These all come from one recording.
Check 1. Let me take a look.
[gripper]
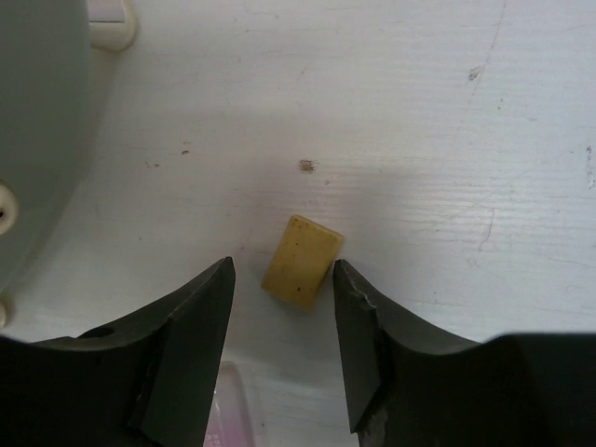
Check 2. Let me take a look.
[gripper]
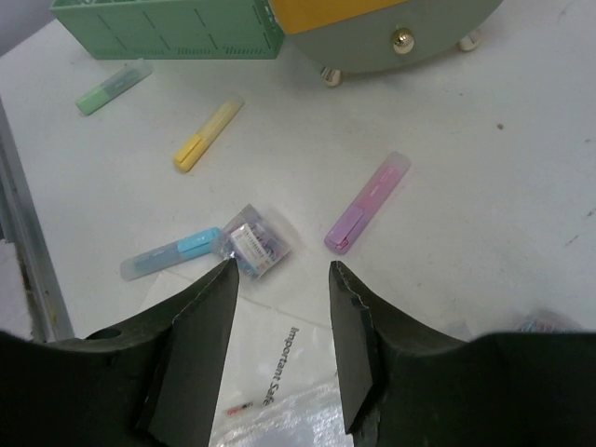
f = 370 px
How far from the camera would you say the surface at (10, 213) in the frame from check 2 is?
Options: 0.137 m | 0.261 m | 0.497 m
0.497 m
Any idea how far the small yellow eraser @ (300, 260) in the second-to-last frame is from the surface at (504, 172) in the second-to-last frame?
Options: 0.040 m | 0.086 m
0.086 m
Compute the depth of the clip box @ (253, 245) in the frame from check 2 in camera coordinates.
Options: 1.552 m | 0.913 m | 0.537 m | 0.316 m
0.316 m
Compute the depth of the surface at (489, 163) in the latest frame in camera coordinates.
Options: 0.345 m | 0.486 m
0.345 m
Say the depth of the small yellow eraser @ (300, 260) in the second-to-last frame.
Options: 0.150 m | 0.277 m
0.150 m
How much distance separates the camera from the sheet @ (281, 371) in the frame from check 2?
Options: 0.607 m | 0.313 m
0.313 m
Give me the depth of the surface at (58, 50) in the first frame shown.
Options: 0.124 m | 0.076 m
0.124 m
